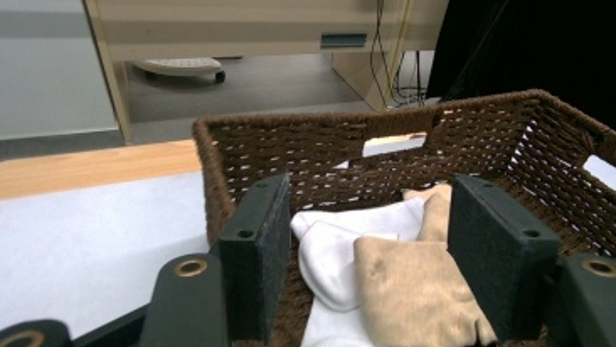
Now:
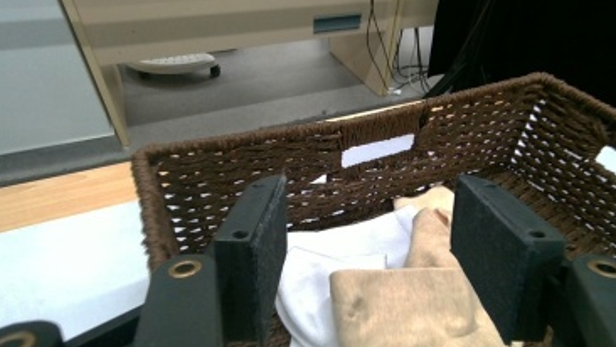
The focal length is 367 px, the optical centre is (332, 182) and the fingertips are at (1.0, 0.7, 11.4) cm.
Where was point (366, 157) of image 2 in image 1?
[383, 149]
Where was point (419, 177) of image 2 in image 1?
[427, 173]
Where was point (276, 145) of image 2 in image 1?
[311, 128]
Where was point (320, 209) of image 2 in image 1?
[340, 193]
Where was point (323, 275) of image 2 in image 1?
[345, 244]
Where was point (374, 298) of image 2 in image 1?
[391, 264]
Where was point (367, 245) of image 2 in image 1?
[381, 226]
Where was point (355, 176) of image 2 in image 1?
[373, 165]
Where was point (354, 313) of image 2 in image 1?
[375, 272]
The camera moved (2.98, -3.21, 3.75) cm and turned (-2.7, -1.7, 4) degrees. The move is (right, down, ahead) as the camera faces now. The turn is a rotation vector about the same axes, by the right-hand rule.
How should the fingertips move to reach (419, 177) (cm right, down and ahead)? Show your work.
Same point in image 1: (427, 173)
Lens distortion: small
Corrected for the turn = (427, 173) rotated by (2.7, 1.7, -4) degrees = (438, 148)
Disparity in y = 148 - 177 = -29 px
Pixels from centre = 148 - 182 = -34 px
Depth = (focal length * move down - pixels from centre * move ahead) / disparity = (367 * (-3.21) - (-34) * 3.75) / (-29) = (-1178.07 - (-127.5)) / (-29) = -1050.57 / (-29) = 36.2 cm
Right of the camera ~ 8.7 cm
Down from the camera ~ -0.4 cm
From the fingertips = (right, down, depth) - fingertips = (8.7, -0.4, 36.2) - (1.0, 0.7, 11.4) = (7.7, -1.1, 24.8) cm
Between the fingers? no
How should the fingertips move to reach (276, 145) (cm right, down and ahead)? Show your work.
Same point in image 1: (311, 128)
Lens distortion: small
Corrected for the turn = (311, 128) rotated by (2.7, 1.7, -4) degrees = (317, 112)
Disparity in x = 317 - 276 = 41 px
Pixels from centre = 317 - 332 = -15 px
Depth = (focal length * move right - pixels from centre * move ahead) / disparity = (367 * 2.98 - (-15) * 3.75) / 41 = (1093.66 - (-56.25)) / 41 = 1149.91 / 41 = 28.0 cm
Right of the camera = (x - centre x) * depth / focal length = (276 - 332) * 28.0 / 367 = -4.3 cm
Down from the camera = (y - centre y) * depth / focal length = (145 - 182) * 28.0 / 367 = -2.8 cm
From the fingertips = (right, down, depth) - fingertips = (-4.3, -2.8, 28.0) - (1.0, 0.7, 11.4) = (-5.3, -3.5, 16.6) cm
Between the fingers? no
